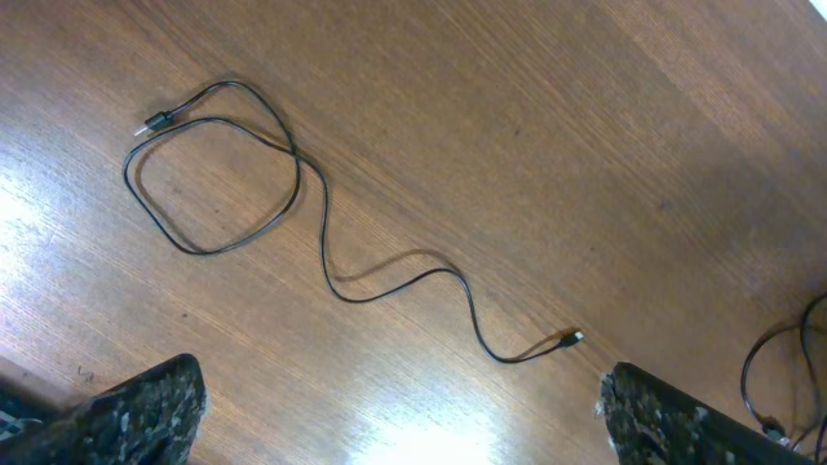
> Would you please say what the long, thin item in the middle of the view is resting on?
The black cable is lying on a brown wood-grain surface.
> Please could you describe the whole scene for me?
A thin black cable with a connector at each end lies loosely looped and curved across a brown wood-grain surface. Part of another dark cable is visible at the right edge, and two dark, speckled gripper fingers reach in from the bottom corners. Bright reflections of light show on the surface at the left and near the bottom.
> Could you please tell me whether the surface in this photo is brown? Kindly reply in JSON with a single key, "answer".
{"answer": "yes"}
> How far would the fingers have to move in a straight line to touch the small plug at (573, 339)? Reply in plain English.
Around 379 millimeters, I'd say.
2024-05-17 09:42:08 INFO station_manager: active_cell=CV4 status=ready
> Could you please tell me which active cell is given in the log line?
CV4
